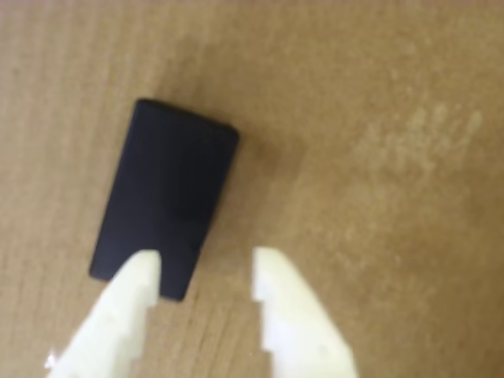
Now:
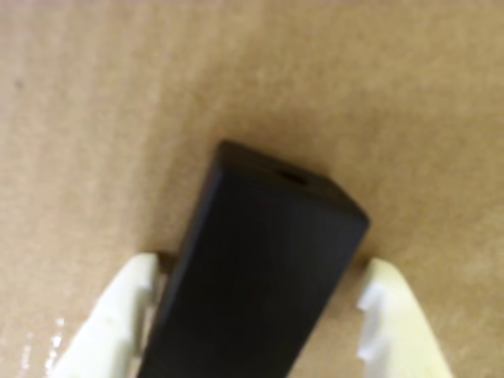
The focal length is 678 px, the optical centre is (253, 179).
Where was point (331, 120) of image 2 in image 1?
[227, 83]
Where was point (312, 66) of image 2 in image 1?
[208, 46]
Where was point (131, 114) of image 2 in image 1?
[89, 89]
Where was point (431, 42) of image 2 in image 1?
[287, 23]
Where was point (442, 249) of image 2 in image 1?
[326, 176]
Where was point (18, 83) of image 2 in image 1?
[13, 72]
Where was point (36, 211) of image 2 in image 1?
[31, 164]
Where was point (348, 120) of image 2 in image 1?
[239, 82]
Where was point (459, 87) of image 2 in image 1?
[313, 53]
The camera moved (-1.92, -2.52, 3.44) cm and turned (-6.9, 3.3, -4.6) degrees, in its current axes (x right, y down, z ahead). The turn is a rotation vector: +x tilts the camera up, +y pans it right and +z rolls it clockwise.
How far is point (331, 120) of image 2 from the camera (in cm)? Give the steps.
Same point in image 1: (227, 83)
Lens distortion: small
With the camera's turn undone = (227, 83) rotated by (6.9, -3.3, 4.6) degrees = (198, -6)
Shift in x = 198 - 331 = -133 px
Pixels from centre = 198 - 253 = -55 px
Depth = (focal length * move right - pixels from centre * move ahead) / shift = (678 * (-1.92) - (-55) * 3.44) / (-133) = (-1301.76 - (-189.2)) / (-133) = -1112.56 / (-133) = 8.4 cm
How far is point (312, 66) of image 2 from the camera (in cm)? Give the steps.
Same point in image 1: (208, 46)
Lens distortion: small
With the camera's turn undone = (208, 46) rotated by (6.9, -3.3, 4.6) degrees = (181, -47)
Shift in x = 181 - 312 = -131 px
Pixels from centre = 181 - 253 = -72 px
Depth = (focal length * move right - pixels from centre * move ahead) / shift = (678 * (-1.92) - (-72) * 3.44) / (-131) = (-1301.76 - (-247.68)) / (-131) = -1054.08 / (-131) = 8.0 cm
